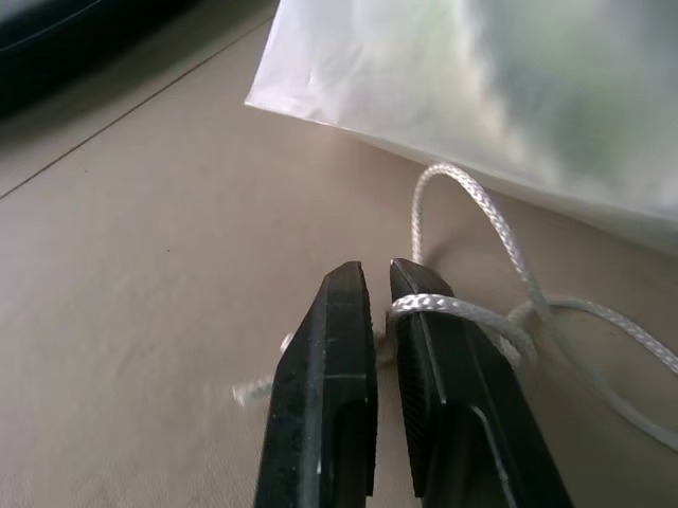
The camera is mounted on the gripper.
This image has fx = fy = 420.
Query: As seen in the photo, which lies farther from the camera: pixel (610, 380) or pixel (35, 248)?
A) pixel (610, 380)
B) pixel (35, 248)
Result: B
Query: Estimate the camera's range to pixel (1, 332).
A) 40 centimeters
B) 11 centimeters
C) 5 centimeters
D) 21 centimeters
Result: B
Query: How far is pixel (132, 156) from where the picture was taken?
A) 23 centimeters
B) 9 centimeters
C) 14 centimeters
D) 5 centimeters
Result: C
